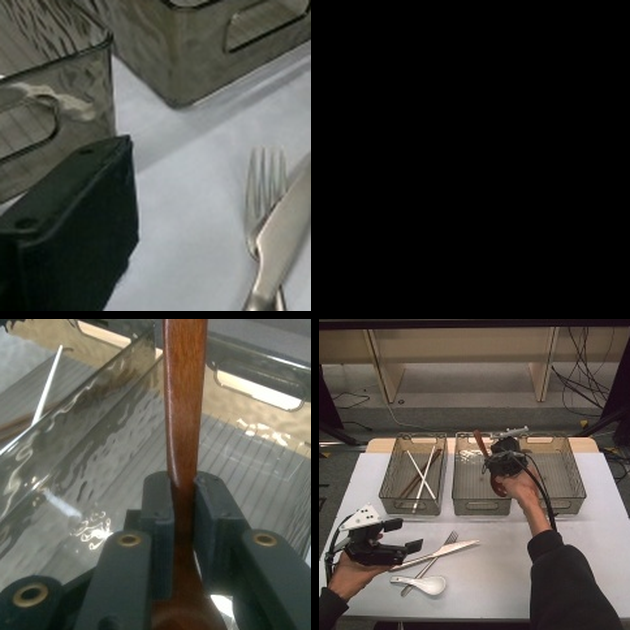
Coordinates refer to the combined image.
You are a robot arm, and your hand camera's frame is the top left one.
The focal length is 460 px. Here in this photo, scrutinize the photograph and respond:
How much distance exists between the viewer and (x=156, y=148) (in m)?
0.277

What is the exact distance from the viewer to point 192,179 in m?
0.263

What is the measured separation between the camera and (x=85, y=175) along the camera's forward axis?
0.278 feet

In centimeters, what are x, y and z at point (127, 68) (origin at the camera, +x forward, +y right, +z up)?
(31.8, -1.8, 5.9)

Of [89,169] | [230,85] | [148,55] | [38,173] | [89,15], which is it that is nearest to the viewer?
[89,169]

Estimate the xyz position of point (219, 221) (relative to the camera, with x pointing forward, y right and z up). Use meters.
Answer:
(0.246, 0.035, -0.035)

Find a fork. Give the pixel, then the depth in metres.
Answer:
(265, 192), 0.252 metres

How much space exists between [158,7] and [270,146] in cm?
10.5

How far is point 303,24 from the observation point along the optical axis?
0.313 meters

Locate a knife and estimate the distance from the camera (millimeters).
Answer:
[288, 223], 234 millimeters

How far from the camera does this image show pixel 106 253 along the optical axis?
87 millimetres

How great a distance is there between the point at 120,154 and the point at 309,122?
0.223 m

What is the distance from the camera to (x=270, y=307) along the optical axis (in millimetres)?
214

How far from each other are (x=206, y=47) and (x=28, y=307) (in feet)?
0.708

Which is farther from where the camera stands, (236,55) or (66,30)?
(236,55)

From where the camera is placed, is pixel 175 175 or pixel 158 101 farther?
pixel 158 101

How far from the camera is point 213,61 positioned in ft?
0.914

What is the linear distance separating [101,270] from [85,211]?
13mm

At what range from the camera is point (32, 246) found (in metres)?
0.069
